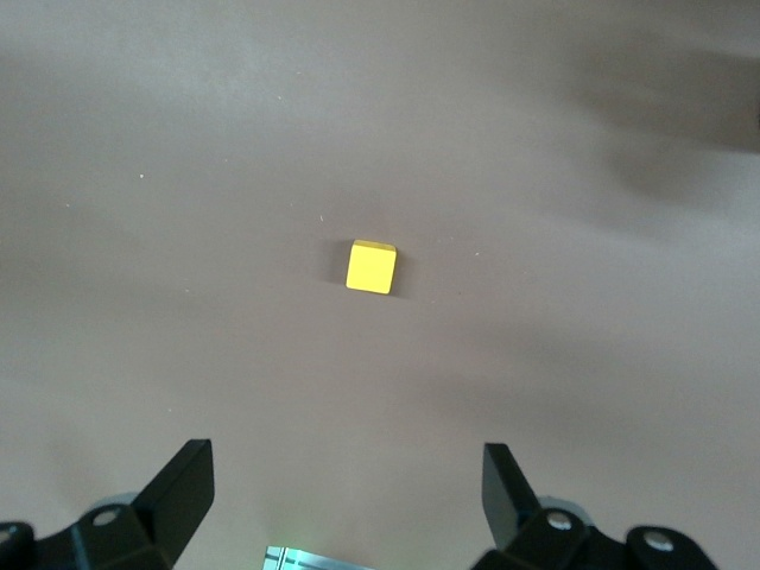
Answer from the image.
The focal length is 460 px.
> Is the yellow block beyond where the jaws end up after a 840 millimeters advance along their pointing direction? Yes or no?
No.
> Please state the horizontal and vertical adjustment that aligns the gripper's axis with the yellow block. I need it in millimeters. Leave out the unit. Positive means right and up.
(4, 48)
